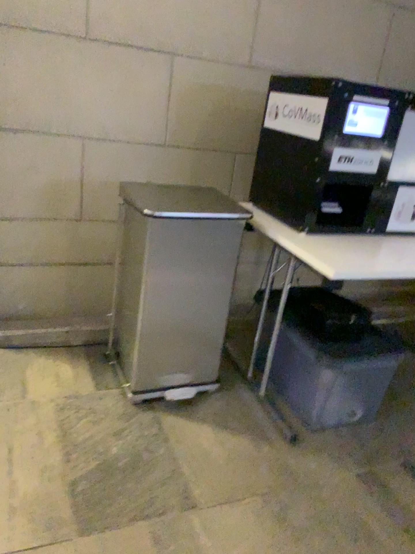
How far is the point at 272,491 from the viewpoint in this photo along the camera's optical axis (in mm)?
1462

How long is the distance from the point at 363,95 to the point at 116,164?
112cm

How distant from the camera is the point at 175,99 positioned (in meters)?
2.11

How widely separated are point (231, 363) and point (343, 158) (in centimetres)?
107

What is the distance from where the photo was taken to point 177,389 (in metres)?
1.82

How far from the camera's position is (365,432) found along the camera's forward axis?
1.81 metres

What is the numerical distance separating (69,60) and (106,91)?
0.61 feet

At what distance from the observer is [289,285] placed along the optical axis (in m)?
2.12

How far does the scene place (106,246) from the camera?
2.28 meters

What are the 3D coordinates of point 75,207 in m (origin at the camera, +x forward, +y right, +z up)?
(2.14, -0.61, 0.29)

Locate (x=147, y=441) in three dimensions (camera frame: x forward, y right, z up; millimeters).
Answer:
(1583, -207, -589)

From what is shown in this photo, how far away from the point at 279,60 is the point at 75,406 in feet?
5.93

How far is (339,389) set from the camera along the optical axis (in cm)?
170

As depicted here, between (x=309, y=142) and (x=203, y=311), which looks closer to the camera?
(x=309, y=142)

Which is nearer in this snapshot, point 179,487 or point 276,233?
point 179,487

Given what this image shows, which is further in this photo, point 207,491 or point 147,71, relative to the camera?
point 147,71

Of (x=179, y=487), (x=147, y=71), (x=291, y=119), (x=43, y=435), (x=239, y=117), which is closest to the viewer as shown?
(x=179, y=487)

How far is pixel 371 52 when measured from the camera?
237 centimetres

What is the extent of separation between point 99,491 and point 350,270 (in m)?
1.00

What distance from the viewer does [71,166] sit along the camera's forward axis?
2.06 metres

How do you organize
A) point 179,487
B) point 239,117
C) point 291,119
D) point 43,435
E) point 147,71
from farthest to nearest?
1. point 239,117
2. point 147,71
3. point 291,119
4. point 43,435
5. point 179,487

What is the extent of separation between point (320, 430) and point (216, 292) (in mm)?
676

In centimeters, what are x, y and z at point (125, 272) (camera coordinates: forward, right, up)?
(197, -35, -1)
